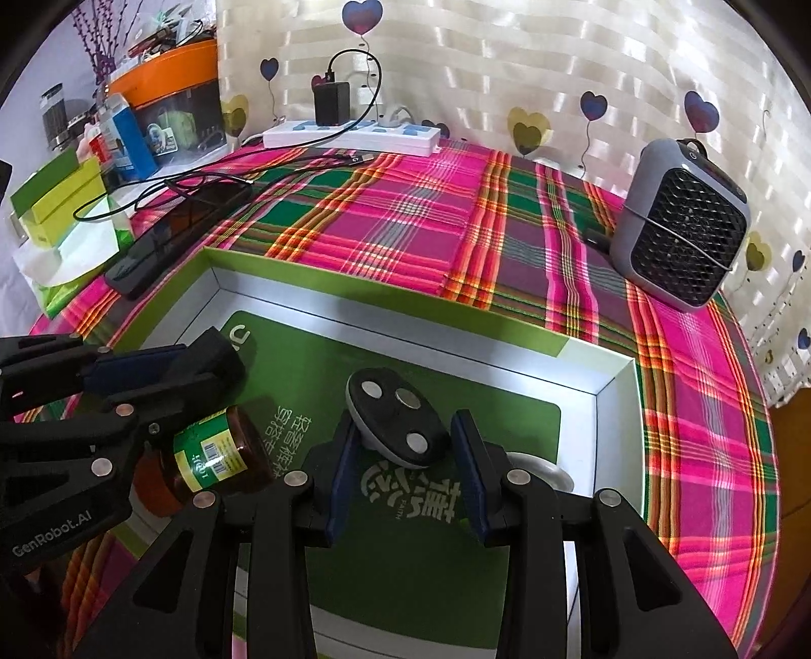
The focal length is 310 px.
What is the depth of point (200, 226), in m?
0.213
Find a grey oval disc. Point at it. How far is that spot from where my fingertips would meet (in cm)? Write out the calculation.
Where the fingertips would meet: pixel (405, 425), depth ≈ 12.9 cm
Grey oval disc: pixel (396, 421), depth ≈ 10.8 cm
Forward = object depth - fingertip depth = 10.8 - 12.9 = -2.1 cm
Right of the fingertips ≈ -0.4 cm
Down from the fingertips ≈ -0.8 cm
Total distance = √(forward² + right² + down²) = √((-2.1)² + (-0.4)² + (-0.8)²) = 2.3 cm
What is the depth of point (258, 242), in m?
0.208
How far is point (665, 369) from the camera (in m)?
0.155
